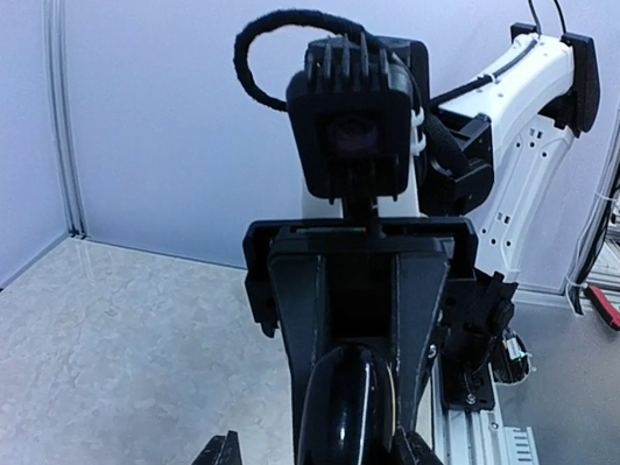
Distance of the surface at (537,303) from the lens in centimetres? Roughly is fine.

about 65 cm

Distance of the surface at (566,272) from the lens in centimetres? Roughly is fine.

about 66 cm

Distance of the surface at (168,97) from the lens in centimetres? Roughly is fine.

about 67 cm

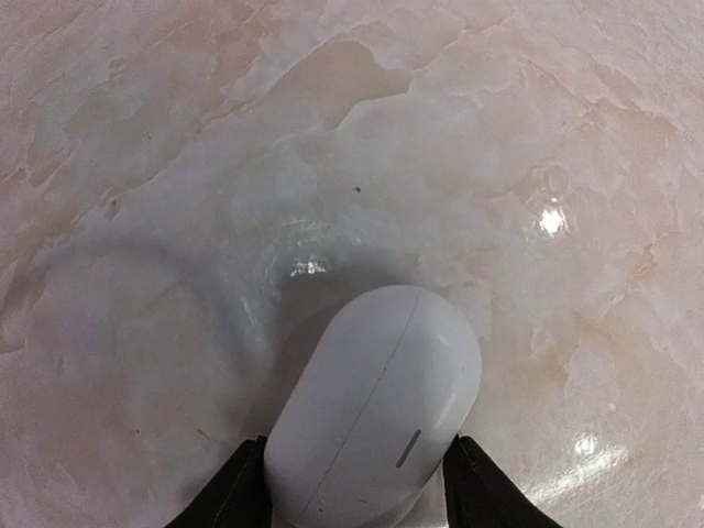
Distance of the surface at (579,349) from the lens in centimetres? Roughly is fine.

about 11 cm

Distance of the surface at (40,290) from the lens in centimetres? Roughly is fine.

about 10 cm

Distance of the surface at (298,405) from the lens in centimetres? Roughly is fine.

about 8 cm

